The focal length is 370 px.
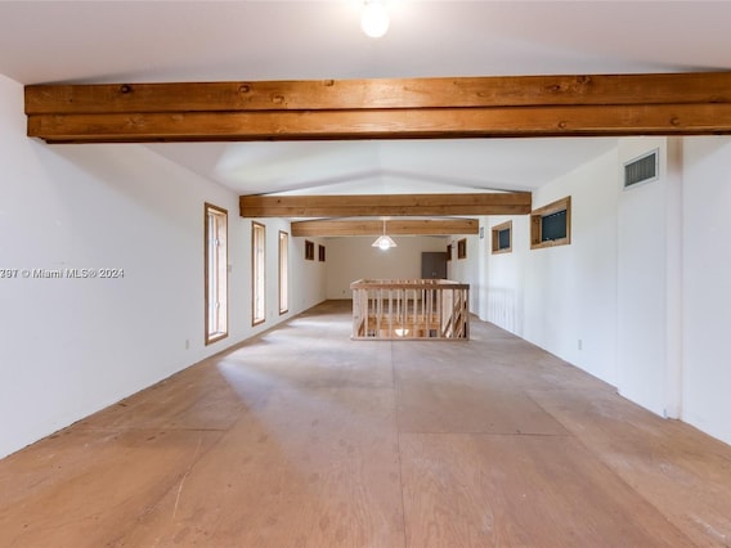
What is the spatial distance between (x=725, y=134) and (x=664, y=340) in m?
1.53

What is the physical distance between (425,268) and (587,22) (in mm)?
12180

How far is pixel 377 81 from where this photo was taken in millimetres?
2388

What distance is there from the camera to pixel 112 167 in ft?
10.9

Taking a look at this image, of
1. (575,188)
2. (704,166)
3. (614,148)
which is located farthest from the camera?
(575,188)

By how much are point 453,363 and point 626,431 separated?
2138 millimetres

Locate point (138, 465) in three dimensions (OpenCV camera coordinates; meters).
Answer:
(-1.38, 1.16, 2.29)

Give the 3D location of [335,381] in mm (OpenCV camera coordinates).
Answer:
(-318, 1134, 3950)

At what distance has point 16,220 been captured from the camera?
97.6 inches

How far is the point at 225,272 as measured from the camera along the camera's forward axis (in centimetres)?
566

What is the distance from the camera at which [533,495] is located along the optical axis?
1.95 m

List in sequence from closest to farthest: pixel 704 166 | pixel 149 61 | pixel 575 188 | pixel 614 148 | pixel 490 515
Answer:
pixel 490 515, pixel 149 61, pixel 704 166, pixel 614 148, pixel 575 188

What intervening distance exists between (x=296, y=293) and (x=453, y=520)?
8.40m

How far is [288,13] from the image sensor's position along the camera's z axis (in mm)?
1887

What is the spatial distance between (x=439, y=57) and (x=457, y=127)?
1.41 ft

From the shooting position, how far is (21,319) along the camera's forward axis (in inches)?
98.1

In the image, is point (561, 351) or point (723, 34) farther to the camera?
point (561, 351)

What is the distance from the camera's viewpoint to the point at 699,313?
2.73m

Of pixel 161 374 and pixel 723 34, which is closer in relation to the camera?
pixel 723 34

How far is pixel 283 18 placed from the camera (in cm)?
192

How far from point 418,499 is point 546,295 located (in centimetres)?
424

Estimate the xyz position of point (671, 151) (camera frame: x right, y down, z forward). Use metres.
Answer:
(2.38, -0.96, 2.88)

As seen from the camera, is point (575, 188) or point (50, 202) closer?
point (50, 202)
